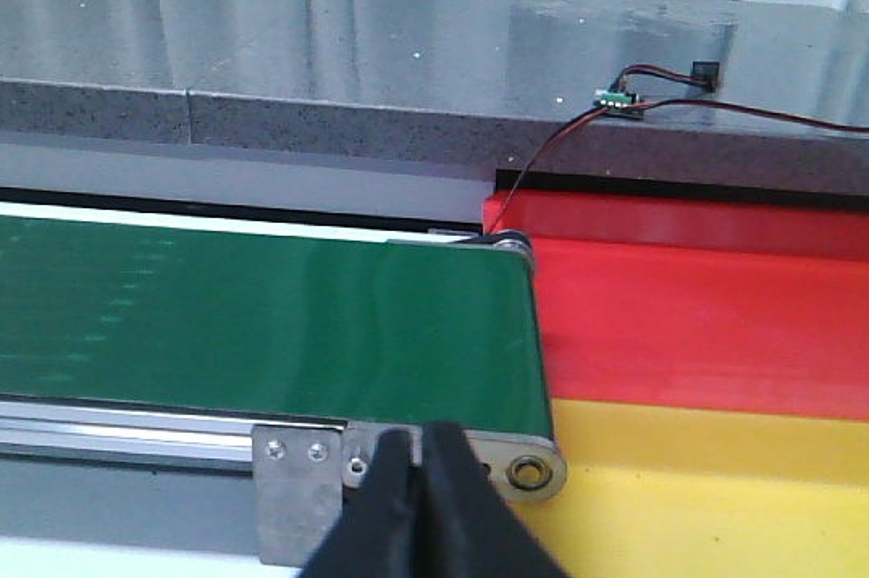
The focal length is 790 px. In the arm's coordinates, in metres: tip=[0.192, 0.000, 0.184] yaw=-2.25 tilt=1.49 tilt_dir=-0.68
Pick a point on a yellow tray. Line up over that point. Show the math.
Yellow tray: pixel (742, 535)
Spot straight below the gripper: below the image
Offset right in the image ~ 0.139 m
Offset up in the image ~ 0.168 m
Image right, in the arm's axes = (cos(yaw), sin(yaw)) = (cos(-2.25), sin(-2.25)) = (-0.628, -0.778)
Image up, in the arm's axes = (-sin(yaw), cos(yaw)) = (0.778, -0.628)
Move = offset right * image right + offset up * image up = 0.139 * (-0.628, -0.778) + 0.168 * (0.778, -0.628) = (0.043, -0.214) m
New position = tip + move = (0.192, 0.000) + (0.043, -0.214) = (0.235, -0.214) m
Distance to move = sqrt(0.043**2 + (-0.214)**2) = 0.218 m
Lined up before moving (within 0.02 m)? 0.218 >= 0.02, so no
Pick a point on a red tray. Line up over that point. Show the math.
Red tray: pixel (726, 323)
Spot straight below the gripper: below the image
Offset right in the image ~ 0.192 m
Offset up in the image ~ 0.342 m
Image right, in the arm's axes = (cos(yaw), sin(yaw)) = (cos(-2.25), sin(-2.25)) = (-0.628, -0.778)
Image up, in the arm's axes = (-sin(yaw), cos(yaw)) = (0.778, -0.628)
Move = offset right * image right + offset up * image up = 0.192 * (-0.628, -0.778) + 0.342 * (0.778, -0.628) = (0.146, -0.364) m
New position = tip + move = (0.192, 0.000) + (0.146, -0.364) = (0.338, -0.364) m
Distance to move = sqrt(0.146**2 + (-0.364)**2) = 0.392 m
Lined up before moving (within 0.02 m)? 0.392 >= 0.02, so no
